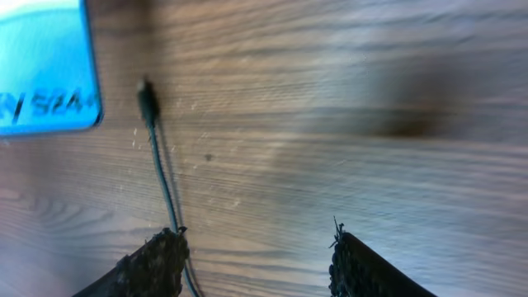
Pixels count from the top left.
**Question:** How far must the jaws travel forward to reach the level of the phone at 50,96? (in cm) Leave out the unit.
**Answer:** 4.9

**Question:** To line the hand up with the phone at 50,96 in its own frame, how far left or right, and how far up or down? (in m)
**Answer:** left by 0.098, up by 0.042

